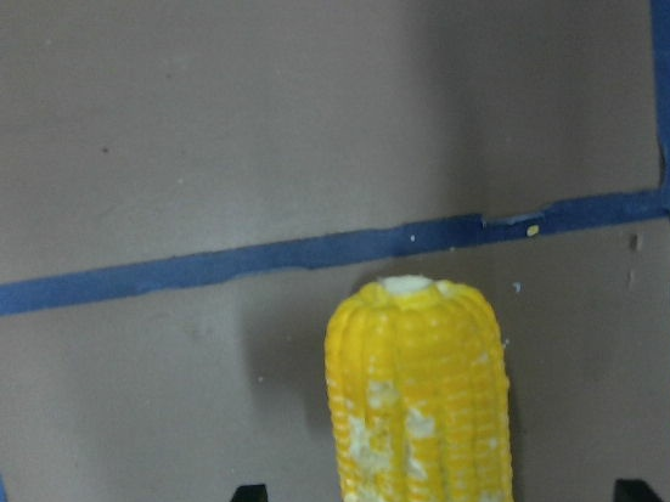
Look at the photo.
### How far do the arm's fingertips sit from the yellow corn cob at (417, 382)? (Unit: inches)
Estimated at 1.8 in.

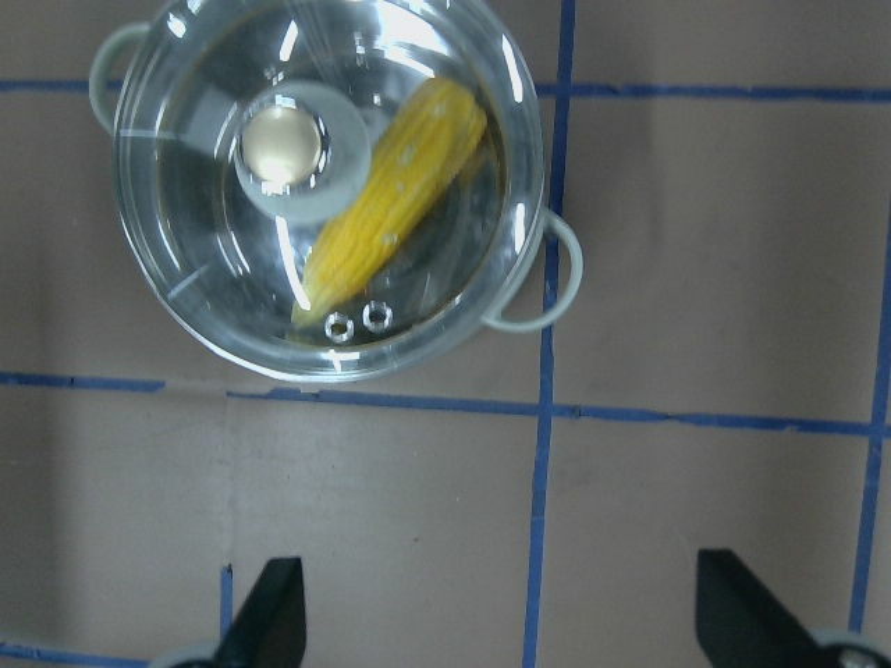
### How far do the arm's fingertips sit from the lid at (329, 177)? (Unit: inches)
Estimated at 8.1 in.

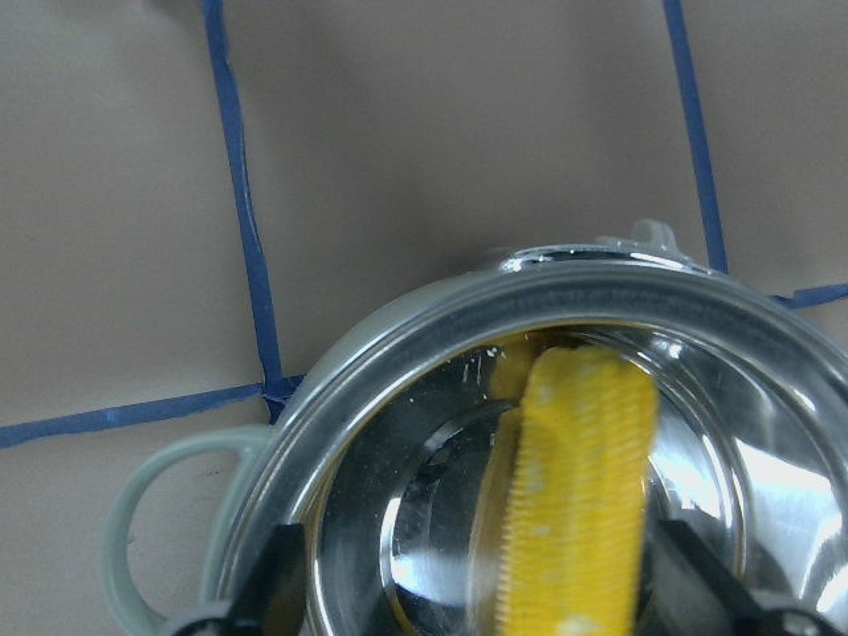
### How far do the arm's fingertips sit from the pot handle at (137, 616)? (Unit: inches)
Estimated at 4.2 in.

